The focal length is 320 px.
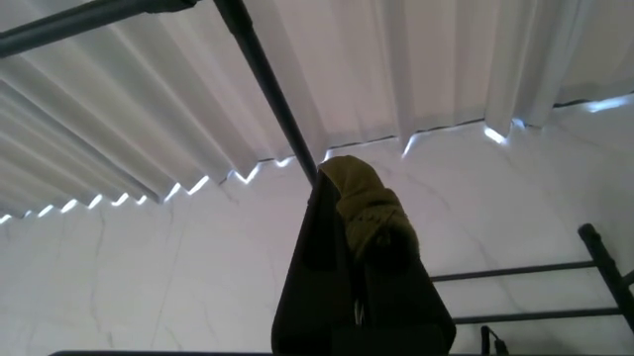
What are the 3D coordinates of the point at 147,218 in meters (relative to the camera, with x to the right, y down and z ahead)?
(-0.886, 0.198, 1.678)

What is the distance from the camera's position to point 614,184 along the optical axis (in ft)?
3.688

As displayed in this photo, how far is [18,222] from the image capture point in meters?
1.980

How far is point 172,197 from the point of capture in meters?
1.706

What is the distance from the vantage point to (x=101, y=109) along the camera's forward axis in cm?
126.4

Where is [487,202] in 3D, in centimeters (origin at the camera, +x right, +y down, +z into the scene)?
(66.1, 8.3, 122.1)

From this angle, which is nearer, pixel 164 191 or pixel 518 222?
pixel 518 222

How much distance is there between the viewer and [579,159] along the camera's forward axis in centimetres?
120.8

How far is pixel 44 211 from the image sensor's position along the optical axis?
1.957 meters

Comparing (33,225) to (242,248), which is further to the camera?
(33,225)

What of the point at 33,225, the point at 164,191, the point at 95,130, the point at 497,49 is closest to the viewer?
the point at 497,49

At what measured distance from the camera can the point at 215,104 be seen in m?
1.340

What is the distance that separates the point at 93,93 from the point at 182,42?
0.439 m

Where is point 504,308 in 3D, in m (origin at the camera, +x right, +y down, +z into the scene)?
(0.605, 0.408, 1.015)

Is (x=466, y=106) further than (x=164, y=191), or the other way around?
(x=164, y=191)

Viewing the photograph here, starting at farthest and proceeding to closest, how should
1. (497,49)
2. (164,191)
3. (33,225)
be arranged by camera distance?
(33,225), (164,191), (497,49)

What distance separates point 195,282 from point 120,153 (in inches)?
26.72

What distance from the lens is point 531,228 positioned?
1.124 metres

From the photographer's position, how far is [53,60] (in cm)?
109.5

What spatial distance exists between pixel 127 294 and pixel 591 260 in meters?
1.823

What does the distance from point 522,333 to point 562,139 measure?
78.6cm

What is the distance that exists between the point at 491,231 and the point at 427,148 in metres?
0.448

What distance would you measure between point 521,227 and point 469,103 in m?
0.544
